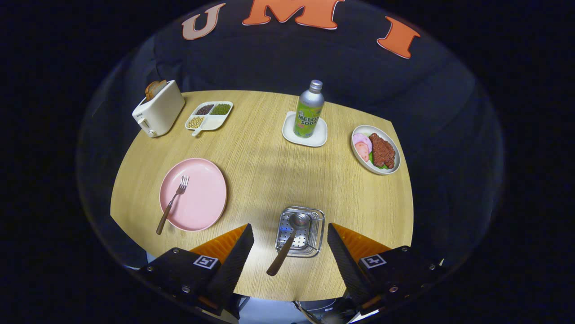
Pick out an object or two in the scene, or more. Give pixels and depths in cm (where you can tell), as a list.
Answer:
- pink plate (204,202): 29.5 cm
- white coaster (289,132): 42.5 cm
- soda bottle (309,110): 31.5 cm
- fork (165,219)
- white toaster (158,113)
- wire cutlery holder (313,224)

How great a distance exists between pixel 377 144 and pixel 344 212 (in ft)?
0.901

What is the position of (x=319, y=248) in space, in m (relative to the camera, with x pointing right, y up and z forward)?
(0.063, -0.204, 0.279)

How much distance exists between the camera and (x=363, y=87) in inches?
19.88

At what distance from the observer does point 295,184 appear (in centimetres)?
35.3

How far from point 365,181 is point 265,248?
0.325 m

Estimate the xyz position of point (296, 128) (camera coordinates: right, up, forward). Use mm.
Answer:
(15, 126, 402)

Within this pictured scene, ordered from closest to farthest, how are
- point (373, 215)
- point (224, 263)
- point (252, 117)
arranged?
point (224, 263), point (373, 215), point (252, 117)

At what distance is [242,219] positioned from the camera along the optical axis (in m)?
0.296

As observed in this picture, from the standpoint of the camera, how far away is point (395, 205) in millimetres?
345

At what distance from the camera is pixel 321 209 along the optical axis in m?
0.327

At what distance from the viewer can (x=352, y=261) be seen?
0.234 ft

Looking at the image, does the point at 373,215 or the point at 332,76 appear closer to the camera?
the point at 373,215

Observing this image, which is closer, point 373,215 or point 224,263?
point 224,263

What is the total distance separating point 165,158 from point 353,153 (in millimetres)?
589

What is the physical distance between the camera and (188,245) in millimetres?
239

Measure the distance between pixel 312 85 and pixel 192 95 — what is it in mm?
596

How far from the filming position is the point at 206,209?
0.942 ft
